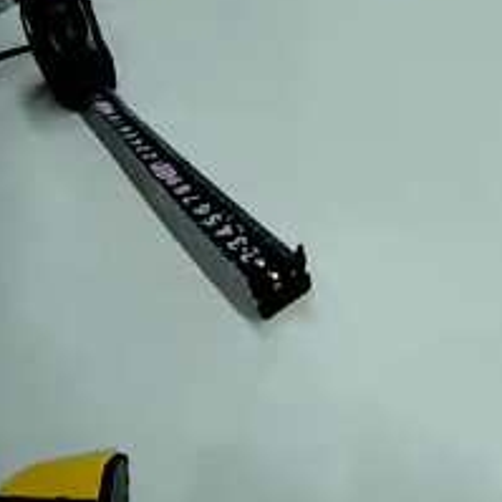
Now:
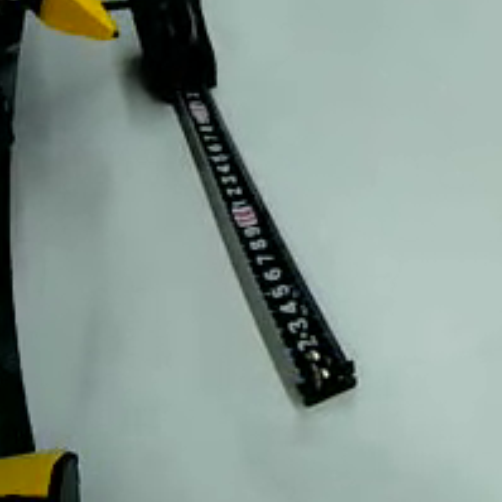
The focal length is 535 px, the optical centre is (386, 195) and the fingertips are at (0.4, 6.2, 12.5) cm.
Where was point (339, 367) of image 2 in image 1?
[288, 263]
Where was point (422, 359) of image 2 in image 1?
[365, 282]
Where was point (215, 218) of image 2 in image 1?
[134, 184]
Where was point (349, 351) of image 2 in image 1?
[294, 247]
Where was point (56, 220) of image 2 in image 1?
out of view
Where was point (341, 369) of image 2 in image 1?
[291, 265]
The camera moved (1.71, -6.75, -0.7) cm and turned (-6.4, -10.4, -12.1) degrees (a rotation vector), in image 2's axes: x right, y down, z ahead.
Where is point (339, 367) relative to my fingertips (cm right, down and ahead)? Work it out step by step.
Same point in image 1: (288, 263)
Lens distortion: small
With the camera's turn undone = (288, 263) rotated by (6.4, 10.4, 12.1) degrees = (380, 191)
Disparity in y = 191 - 367 = -176 px
Pixels from centre = 191 - 195 = -4 px
Depth = (focal length * move down - pixels from centre * move ahead) / disparity = (535 * (-6.75) - (-4) * (-0.7)) / (-176) = (-3611.25 - 2.8) / (-176) = -3614.05 / (-176) = 20.5 cm
Right of the camera ~ -1.9 cm
Down from the camera ~ 6.8 cm
From the fingertips = (right, down, depth) - fingertips = (-1.9, 6.8, 20.5) - (0.4, 6.2, 12.5) = (-2.3, 0.6, 8.0) cm
Is that point where the fingertips would close? no
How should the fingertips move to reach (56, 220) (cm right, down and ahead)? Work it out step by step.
Same point in image 1: out of view, so can't triangulate
Depth by eye ~ 26.8 cm
Right of the camera ~ -19.1 cm
Down from the camera ~ 1.5 cm
From the fingertips = (right, down, depth) - fingertips = (-19.1, 1.5, 26.8) - (0.4, 6.2, 12.5) = (-19.5, -4.7, 14.3) cm
Is that point where the fingertips would close? no
